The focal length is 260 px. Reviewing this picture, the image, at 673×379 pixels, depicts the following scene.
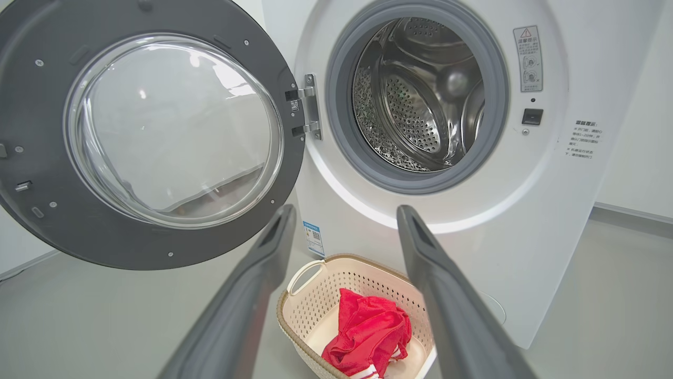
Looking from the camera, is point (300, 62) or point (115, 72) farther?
point (300, 62)

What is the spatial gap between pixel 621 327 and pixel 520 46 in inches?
23.03

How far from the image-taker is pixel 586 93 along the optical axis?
0.869ft

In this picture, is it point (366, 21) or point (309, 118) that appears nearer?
point (366, 21)

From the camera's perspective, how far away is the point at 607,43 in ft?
0.79

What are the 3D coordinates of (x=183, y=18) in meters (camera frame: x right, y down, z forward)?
(-0.191, -0.241, 0.315)

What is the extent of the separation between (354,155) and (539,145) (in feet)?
0.93

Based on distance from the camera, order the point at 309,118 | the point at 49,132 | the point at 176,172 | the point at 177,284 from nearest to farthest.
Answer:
the point at 49,132
the point at 176,172
the point at 309,118
the point at 177,284

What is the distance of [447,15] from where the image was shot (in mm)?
300

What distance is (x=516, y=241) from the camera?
1.242ft

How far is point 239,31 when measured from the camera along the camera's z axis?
36.6cm

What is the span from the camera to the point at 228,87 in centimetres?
37.2

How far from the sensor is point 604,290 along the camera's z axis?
1.836ft

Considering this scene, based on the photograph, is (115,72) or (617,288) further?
(617,288)

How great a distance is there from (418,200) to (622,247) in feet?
2.21

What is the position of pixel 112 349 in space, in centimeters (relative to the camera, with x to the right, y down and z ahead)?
(-48.1, 29.8, 53.4)

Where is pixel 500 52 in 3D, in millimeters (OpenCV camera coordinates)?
(194, -186, 298)

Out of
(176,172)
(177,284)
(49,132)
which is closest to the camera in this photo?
(49,132)

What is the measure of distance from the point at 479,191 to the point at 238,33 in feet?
1.39

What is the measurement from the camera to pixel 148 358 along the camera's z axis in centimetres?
51.4

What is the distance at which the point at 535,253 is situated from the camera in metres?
0.37

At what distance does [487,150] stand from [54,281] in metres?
1.15

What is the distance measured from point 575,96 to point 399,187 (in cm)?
25.3
